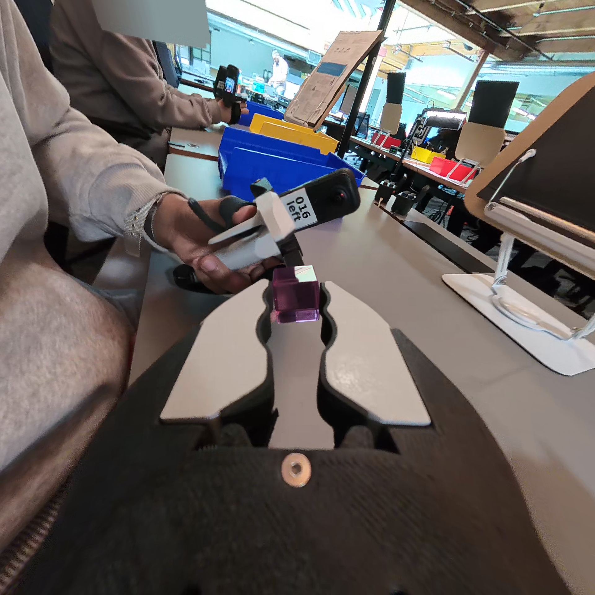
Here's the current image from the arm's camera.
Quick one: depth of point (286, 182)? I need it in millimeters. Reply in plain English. From the lens, point (286, 182) is about 502 millimeters away.
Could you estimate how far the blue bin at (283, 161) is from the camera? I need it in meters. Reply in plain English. Along the camera's viewing axis, the blue bin at (283, 161) is 0.468 meters out.
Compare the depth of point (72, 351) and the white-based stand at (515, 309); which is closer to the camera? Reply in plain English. Looking at point (72, 351) and the white-based stand at (515, 309), what sits nearer the lens is point (72, 351).
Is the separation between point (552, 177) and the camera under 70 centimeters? yes
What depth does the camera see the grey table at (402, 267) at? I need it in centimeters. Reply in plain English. The grey table at (402, 267) is at a depth of 47.1 centimeters.
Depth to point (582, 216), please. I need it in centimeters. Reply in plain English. Point (582, 216) is at a depth of 30.4 centimeters.
